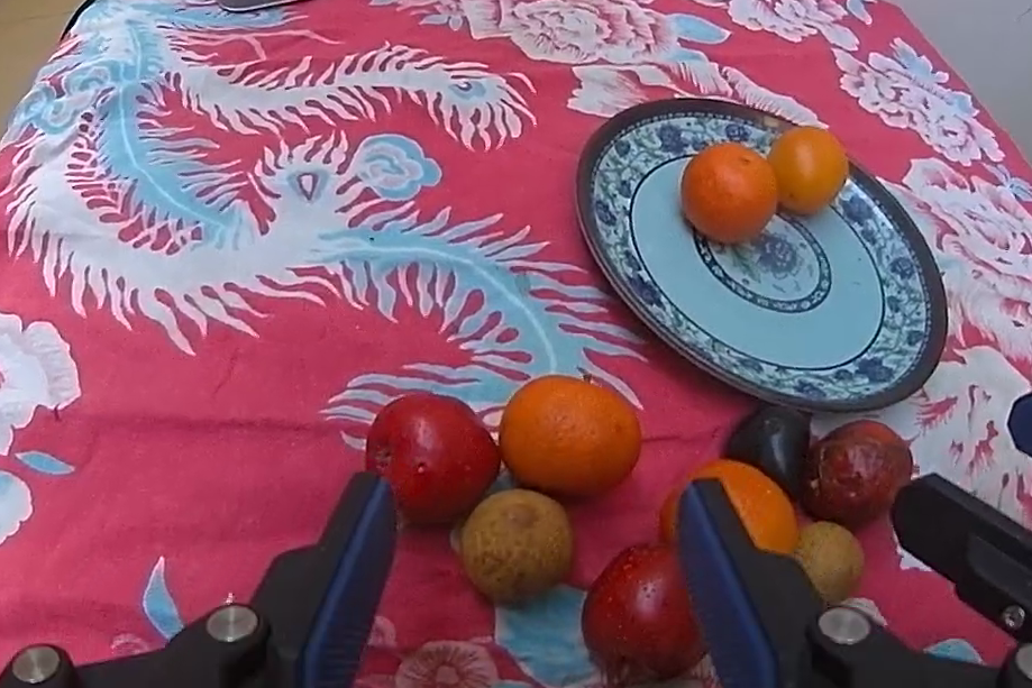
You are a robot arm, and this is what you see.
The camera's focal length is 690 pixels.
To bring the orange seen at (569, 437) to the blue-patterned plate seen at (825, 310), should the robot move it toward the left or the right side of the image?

right

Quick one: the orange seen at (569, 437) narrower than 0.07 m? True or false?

True

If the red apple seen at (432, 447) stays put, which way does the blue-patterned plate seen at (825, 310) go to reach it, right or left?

left

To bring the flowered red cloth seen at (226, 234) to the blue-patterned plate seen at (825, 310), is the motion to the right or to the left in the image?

right

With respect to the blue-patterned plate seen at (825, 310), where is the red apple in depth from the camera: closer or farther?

closer

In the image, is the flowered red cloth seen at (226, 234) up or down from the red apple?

up

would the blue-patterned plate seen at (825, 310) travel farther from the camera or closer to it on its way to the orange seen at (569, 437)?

closer

